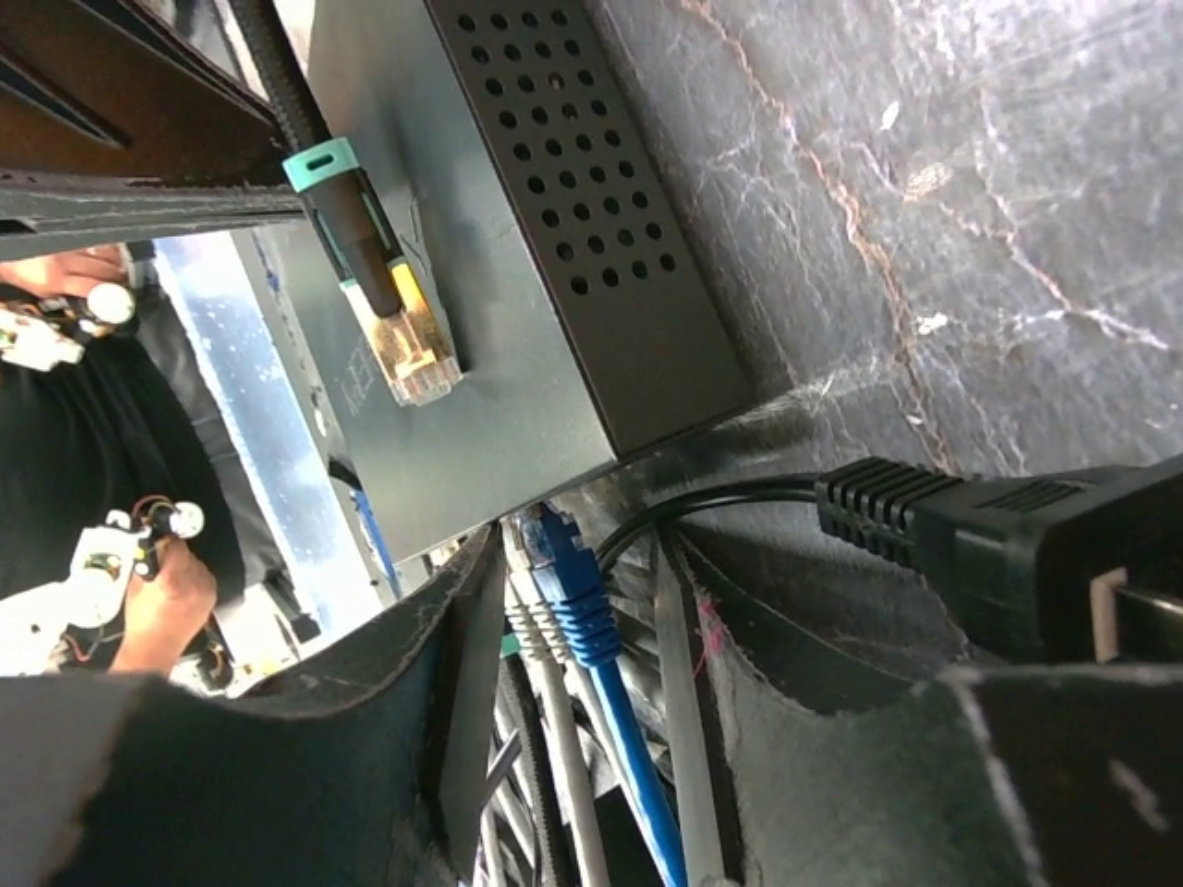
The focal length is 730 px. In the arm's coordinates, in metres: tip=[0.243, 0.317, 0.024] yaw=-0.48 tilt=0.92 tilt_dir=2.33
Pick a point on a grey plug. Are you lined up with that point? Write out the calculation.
Grey plug: at (524, 631)
Going straight down, the gripper lands at: (578, 546)
Gap right in the image ≈ -0.010 m
Gap up in the image ≈ -0.029 m
Image right, in the arm's axes = (cos(yaw), sin(yaw)) = (cos(-0.48), sin(-0.48)) = (0.887, -0.462)
Image up, in the arm's axes = (-sin(yaw), cos(yaw)) = (0.462, 0.887)
Move = gap right * image right + gap up * image up = -0.010 * (0.887, -0.462) + (-0.029) * (0.462, 0.887) = (-0.022, -0.021) m
New position = tip + move = (0.243, 0.317) + (-0.022, -0.021) = (0.221, 0.296) m
Length of the move = sqrt((-0.022)^2 + (-0.021)^2) = 0.030 m
Lined up (within 0.02 m)? 0.030 >= 0.02, so no
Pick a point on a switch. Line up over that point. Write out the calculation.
Switch: at (518, 257)
Going straight down, the gripper lands at: (578, 546)
Gap right in the image ≈ 0.008 m, after correcting for the viewing angle (in raw pixels, the point is left of the landing spot)
Gap up in the image ≈ 0.067 m
Image right, in the arm's axes = (cos(yaw), sin(yaw)) = (cos(-0.48), sin(-0.48)) = (0.887, -0.462)
Image up, in the arm's axes = (-sin(yaw), cos(yaw)) = (0.462, 0.887)
Move = gap right * image right + gap up * image up = 0.008 * (0.887, -0.462) + 0.067 * (0.462, 0.887) = (0.038, 0.056) m
New position = tip + move = (0.243, 0.317) + (0.038, 0.056) = (0.281, 0.373) m
Length of the move = sqrt(0.038^2 + 0.056^2) = 0.068 m
Lined up already (within 0.02 m)? 0.068 >= 0.02, so no
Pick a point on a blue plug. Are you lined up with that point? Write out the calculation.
Blue plug: at (564, 595)
Going straight down, the gripper lands at: (578, 546)
Gap right in the image ≈ 0.006 m
Gap up in the image ≈ -0.005 m
Image right, in the arm's axes = (cos(yaw), sin(yaw)) = (cos(-0.48), sin(-0.48)) = (0.887, -0.462)
Image up, in the arm's axes = (-sin(yaw), cos(yaw)) = (0.462, 0.887)
Move = gap right * image right + gap up * image up = 0.006 * (0.887, -0.462) + (-0.005) * (0.462, 0.887) = (0.003, -0.007) m
New position = tip + move = (0.243, 0.317) + (0.003, -0.007) = (0.246, 0.310) m
Length of the move = sqrt(0.003^2 + (-0.007)^2) = 0.008 m
Lined up (within 0.02 m)? 0.008 < 0.02, so yes
